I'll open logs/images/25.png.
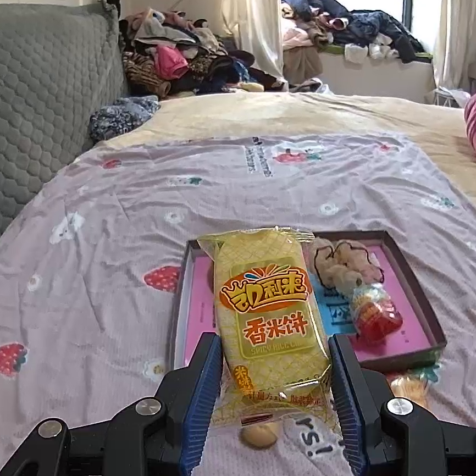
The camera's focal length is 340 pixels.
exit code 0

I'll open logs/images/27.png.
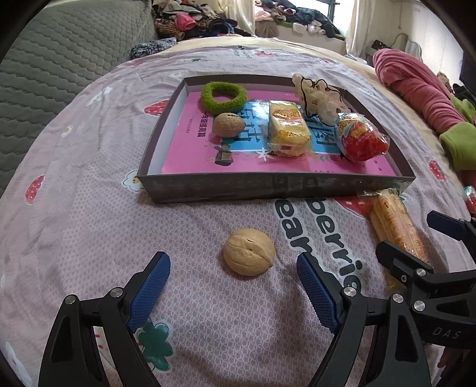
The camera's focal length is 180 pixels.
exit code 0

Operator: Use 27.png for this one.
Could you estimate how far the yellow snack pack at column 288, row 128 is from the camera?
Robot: It's about 17.2 cm away.
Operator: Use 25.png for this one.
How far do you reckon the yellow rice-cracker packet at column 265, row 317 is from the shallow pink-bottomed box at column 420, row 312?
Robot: Around 34.3 cm.
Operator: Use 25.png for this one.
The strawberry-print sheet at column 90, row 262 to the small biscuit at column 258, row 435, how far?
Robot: Straight line: 38.2 cm.
